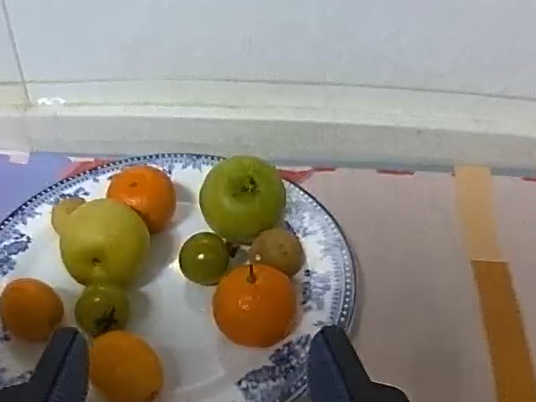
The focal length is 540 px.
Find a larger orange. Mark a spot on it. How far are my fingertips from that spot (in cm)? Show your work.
Where the fingertips would meet: pixel (203, 341), depth ≈ 12.9 cm
Larger orange: pixel (144, 188), depth ≈ 31.4 cm
Ahead = object depth - fingertip depth = 31.4 - 12.9 = 18.5 cm
Right of the fingertips ≈ -3.3 cm
Down from the fingertips ≈ -3.9 cm
Distance = √(ahead² + right² + down²) = √(18.5² + (-3.3)² + (-3.9)²) = 19.2 cm
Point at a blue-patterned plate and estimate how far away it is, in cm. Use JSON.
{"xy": [222, 391], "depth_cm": 23.4}
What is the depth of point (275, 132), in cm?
35.5
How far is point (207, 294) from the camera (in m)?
0.29
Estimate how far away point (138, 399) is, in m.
0.23
